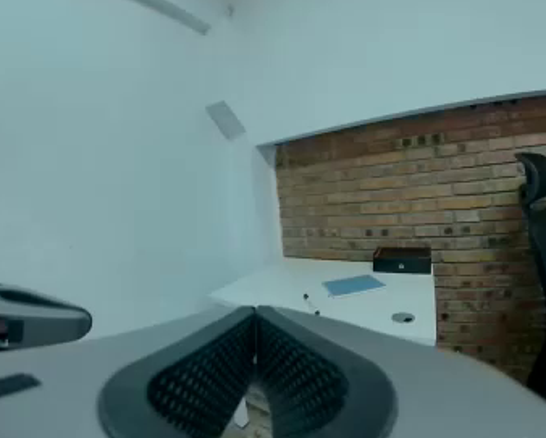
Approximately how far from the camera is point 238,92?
4.226ft

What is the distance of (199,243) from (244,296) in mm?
385

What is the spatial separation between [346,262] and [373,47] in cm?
103.0

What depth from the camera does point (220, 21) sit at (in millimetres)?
1180

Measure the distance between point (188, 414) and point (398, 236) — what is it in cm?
120.8

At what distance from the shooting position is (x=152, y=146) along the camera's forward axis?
95.1 cm

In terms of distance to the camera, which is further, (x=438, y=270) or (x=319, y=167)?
(x=319, y=167)

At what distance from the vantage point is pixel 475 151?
863mm

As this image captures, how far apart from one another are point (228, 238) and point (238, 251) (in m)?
0.10

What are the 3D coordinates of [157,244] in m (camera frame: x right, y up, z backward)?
(-0.485, -0.116, -0.972)

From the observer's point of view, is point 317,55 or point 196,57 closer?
point 317,55

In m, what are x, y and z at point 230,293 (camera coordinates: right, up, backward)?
(-0.171, -0.304, -0.972)

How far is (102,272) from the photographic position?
780 mm

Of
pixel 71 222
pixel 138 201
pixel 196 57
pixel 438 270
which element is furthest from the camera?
pixel 196 57

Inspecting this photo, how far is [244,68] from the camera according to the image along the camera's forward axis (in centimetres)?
126.0

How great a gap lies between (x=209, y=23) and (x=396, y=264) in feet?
5.21

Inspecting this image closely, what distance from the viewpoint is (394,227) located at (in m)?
1.11

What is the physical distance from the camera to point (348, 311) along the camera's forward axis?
74.3 cm

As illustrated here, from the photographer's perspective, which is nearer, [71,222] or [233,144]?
[71,222]

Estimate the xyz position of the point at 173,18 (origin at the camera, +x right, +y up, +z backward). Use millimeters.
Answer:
(-524, 1053, -982)

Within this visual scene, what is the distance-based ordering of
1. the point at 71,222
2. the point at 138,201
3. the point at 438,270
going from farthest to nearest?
the point at 438,270 > the point at 138,201 > the point at 71,222

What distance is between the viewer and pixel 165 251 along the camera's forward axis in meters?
1.00

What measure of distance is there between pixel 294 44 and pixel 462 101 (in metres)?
0.84
